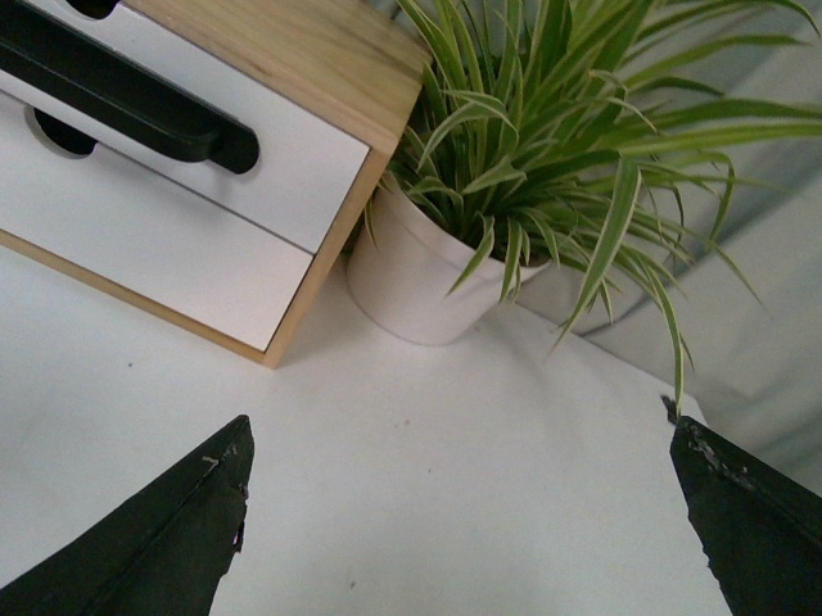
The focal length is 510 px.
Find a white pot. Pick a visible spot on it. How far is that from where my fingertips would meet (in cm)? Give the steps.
Where the fingertips would meet: pixel (451, 428), depth ≈ 10.0 cm
White pot: pixel (403, 276), depth ≈ 44.6 cm
Forward = object depth - fingertip depth = 44.6 - 10.0 = 34.6 cm
Right of the fingertips ≈ -1.4 cm
Down from the fingertips ≈ -5.5 cm
Straight-line distance = √(forward² + right² + down²) = √(34.6² + (-1.4)² + (-5.5)²) = 35.1 cm
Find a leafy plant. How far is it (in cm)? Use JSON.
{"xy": [555, 116], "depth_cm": 33.4}
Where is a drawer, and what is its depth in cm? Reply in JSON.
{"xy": [104, 212], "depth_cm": 32.2}
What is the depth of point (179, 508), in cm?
7.2
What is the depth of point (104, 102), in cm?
24.3
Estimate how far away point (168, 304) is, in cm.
36.5
